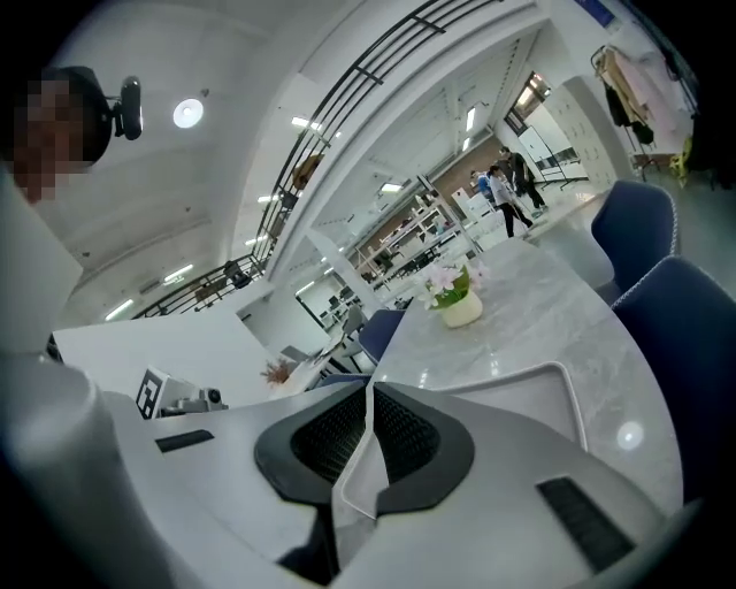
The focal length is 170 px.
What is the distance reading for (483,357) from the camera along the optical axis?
0.342 m

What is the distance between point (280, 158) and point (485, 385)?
4.845 metres

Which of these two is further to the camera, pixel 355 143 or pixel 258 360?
pixel 258 360

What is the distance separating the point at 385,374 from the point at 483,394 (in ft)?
1.183

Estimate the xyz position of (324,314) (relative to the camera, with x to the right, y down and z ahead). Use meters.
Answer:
(-1.345, 0.552, 5.299)

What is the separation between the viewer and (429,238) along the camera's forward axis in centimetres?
261.2

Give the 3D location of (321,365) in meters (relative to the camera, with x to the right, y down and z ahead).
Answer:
(-0.348, 0.511, 1.224)

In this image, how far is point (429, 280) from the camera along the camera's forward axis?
1.577 ft

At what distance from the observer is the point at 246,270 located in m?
4.510

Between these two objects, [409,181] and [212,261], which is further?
[212,261]

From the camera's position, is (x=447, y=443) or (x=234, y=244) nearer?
(x=447, y=443)

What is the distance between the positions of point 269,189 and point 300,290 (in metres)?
3.061

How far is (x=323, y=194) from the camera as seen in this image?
2.695 meters

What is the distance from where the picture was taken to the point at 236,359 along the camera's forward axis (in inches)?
84.40

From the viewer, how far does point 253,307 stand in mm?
4430

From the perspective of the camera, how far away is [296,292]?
5.277 metres

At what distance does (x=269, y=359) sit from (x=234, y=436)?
3077mm

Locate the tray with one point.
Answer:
(541, 397)
